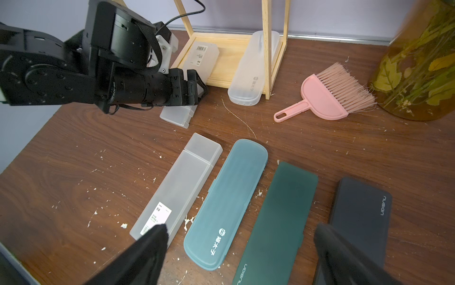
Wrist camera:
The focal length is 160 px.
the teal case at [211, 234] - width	7.6 centimetres
